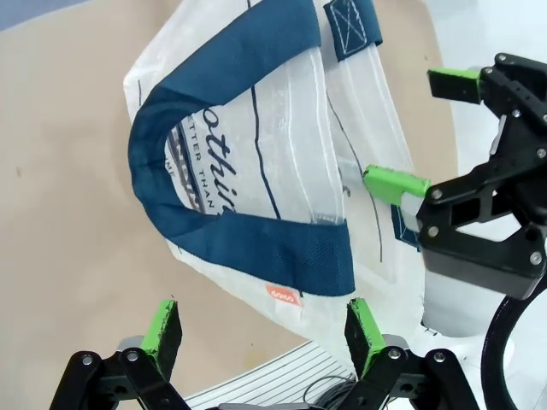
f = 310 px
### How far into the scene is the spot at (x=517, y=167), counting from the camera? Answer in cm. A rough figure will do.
The spot at (x=517, y=167) sits about 13 cm away.

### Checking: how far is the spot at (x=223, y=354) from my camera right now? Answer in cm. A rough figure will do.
Depth: 45 cm.

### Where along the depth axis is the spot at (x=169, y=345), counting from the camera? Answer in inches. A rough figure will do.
It's roughly 4 in from the lens.

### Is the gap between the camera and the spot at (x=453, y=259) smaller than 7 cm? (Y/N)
N.

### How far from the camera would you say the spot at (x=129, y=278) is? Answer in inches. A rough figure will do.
Approximately 14 in.

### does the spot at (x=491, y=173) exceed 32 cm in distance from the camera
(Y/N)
N.

